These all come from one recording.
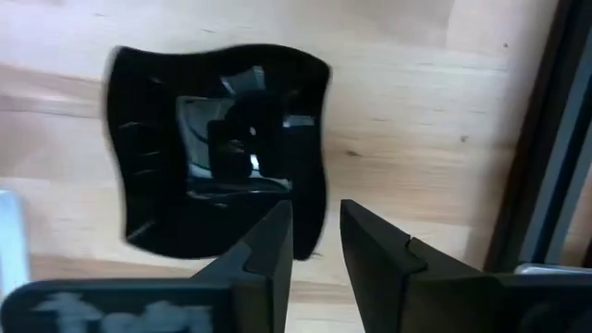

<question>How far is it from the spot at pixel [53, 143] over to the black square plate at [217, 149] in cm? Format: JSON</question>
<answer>{"answer_cm": 9}</answer>
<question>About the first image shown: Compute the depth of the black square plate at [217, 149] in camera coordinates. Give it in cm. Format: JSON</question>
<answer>{"answer_cm": 16}</answer>
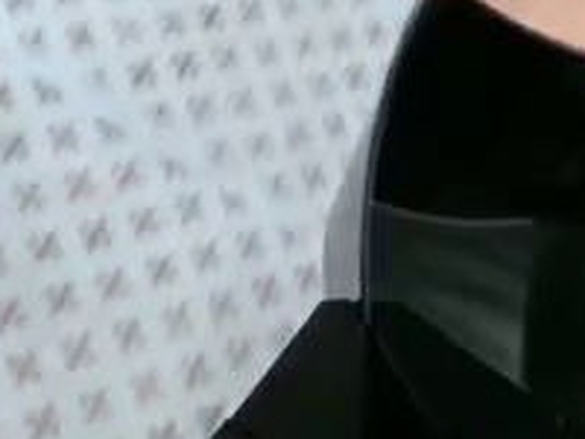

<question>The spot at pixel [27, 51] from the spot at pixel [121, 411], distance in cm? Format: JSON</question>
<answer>{"answer_cm": 8}</answer>
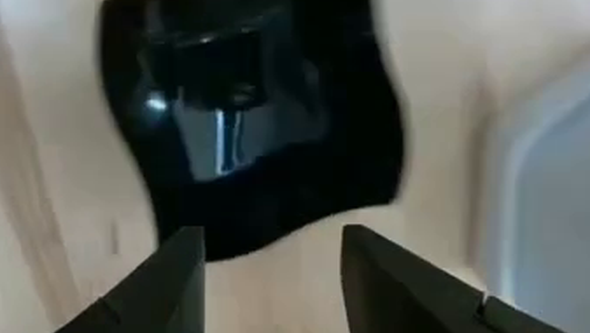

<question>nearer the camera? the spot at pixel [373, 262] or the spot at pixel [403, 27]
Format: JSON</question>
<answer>{"answer": "spot at pixel [373, 262]"}</answer>
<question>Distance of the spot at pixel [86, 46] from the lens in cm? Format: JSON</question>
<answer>{"answer_cm": 19}</answer>
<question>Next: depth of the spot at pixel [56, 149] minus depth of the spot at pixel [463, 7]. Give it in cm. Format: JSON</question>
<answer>{"answer_cm": -3}</answer>
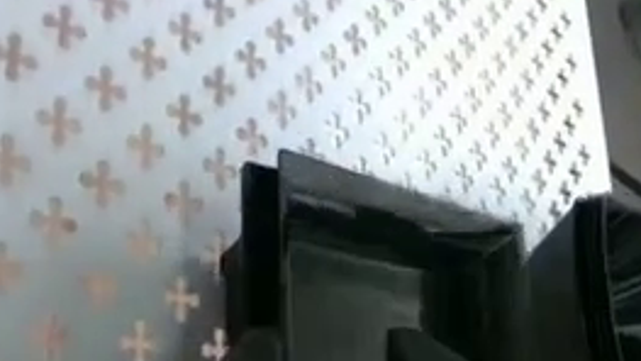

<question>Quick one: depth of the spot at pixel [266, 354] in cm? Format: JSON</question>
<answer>{"answer_cm": 10}</answer>
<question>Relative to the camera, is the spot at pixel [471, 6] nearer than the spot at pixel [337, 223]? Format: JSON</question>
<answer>{"answer": false}</answer>
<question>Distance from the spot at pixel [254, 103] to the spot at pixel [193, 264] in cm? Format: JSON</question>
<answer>{"answer_cm": 4}</answer>
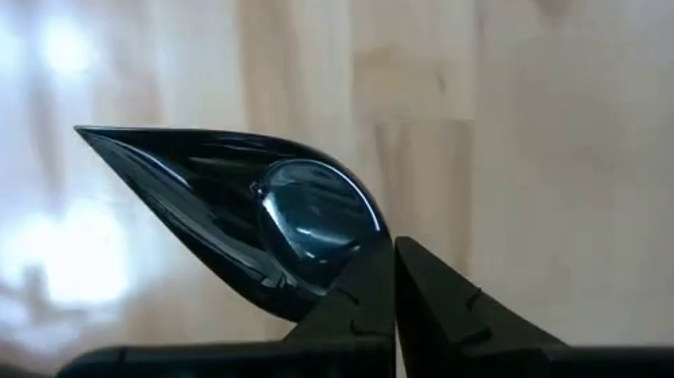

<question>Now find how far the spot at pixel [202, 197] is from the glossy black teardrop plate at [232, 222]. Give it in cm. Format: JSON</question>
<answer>{"answer_cm": 1}</answer>
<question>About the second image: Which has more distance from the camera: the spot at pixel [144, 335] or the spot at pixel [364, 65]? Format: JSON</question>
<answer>{"answer": "spot at pixel [364, 65]"}</answer>
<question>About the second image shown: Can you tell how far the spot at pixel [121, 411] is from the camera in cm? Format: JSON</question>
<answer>{"answer_cm": 20}</answer>
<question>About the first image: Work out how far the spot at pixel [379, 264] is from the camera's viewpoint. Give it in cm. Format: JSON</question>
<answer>{"answer_cm": 8}</answer>
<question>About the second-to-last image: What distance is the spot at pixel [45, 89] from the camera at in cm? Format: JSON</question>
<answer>{"answer_cm": 12}</answer>
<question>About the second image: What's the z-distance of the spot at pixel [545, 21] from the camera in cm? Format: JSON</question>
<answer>{"answer_cm": 51}</answer>
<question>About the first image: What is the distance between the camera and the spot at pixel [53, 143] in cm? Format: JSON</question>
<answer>{"answer_cm": 16}</answer>
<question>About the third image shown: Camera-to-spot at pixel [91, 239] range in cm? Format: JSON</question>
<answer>{"answer_cm": 21}</answer>
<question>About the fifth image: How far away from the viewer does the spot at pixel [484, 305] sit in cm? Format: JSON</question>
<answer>{"answer_cm": 7}</answer>
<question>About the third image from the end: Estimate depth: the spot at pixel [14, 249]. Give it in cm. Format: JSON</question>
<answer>{"answer_cm": 20}</answer>
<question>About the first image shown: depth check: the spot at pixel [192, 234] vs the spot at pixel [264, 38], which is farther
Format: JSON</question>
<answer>{"answer": "spot at pixel [192, 234]"}</answer>
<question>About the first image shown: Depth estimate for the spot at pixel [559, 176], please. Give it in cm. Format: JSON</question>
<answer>{"answer_cm": 14}</answer>
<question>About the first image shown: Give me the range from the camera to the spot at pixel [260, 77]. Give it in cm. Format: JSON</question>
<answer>{"answer_cm": 15}</answer>
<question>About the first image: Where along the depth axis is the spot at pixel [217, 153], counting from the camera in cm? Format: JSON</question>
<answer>{"answer_cm": 16}</answer>
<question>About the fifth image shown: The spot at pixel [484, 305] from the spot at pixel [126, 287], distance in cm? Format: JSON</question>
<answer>{"answer_cm": 21}</answer>
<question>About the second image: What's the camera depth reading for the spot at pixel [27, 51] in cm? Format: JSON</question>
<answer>{"answer_cm": 21}</answer>
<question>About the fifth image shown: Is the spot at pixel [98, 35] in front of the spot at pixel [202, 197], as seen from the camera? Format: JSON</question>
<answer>{"answer": false}</answer>
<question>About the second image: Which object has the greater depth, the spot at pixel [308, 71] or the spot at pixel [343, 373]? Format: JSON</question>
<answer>{"answer": "spot at pixel [308, 71]"}</answer>
